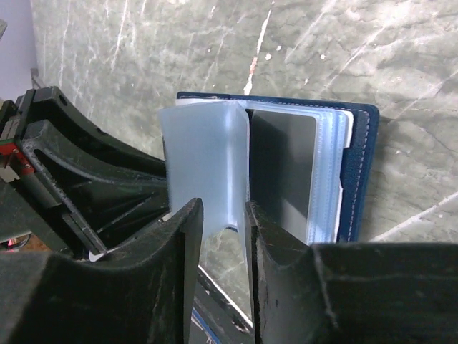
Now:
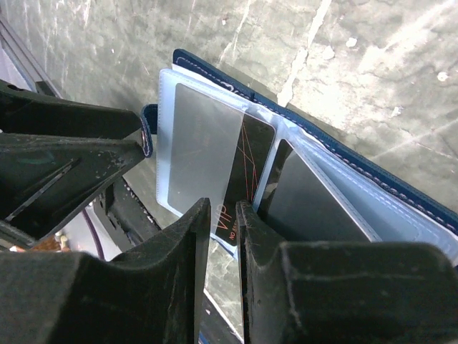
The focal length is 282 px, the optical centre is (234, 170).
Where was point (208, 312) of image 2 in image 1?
[207, 291]
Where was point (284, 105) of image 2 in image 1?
[248, 94]
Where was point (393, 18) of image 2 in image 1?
[295, 32]
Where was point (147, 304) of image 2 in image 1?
on the gripper
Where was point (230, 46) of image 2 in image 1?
[214, 64]
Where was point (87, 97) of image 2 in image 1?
[109, 127]
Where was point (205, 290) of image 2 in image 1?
[203, 269]
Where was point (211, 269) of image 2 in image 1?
[208, 245]
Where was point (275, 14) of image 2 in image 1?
[238, 40]
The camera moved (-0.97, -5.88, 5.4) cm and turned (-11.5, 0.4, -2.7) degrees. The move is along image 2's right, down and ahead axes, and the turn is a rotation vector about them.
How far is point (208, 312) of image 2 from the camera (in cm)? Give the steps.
In image 1: (207, 291)
Lens distortion: small
Without the rotation = (207, 291) rotated by (11.5, -0.4, 2.7) degrees = (203, 227)
Shift in y = 227 - 312 = -85 px
Pixels from centre = 227 - 170 = 57 px
Depth = (focal length × move down - pixels from centre × move ahead) / shift = (282 × (-5.88) - 57 × 5.4) / (-85) = (-1658.16 - 307.8) / (-85) = -1965.96 / (-85) = 23.1 cm
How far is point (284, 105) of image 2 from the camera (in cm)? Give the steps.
In image 1: (248, 94)
Lens distortion: small
Without the rotation = (248, 94) rotated by (11.5, -0.4, 2.7) degrees = (252, 30)
Shift in y = 30 - 105 = -75 px
Pixels from centre = 30 - 170 = -140 px
Depth = (focal length × move down - pixels from centre × move ahead) / shift = (282 × (-5.88) - (-140) × 5.4) / (-75) = (-1658.16 - (-756)) / (-75) = -902.16 / (-75) = 12.0 cm
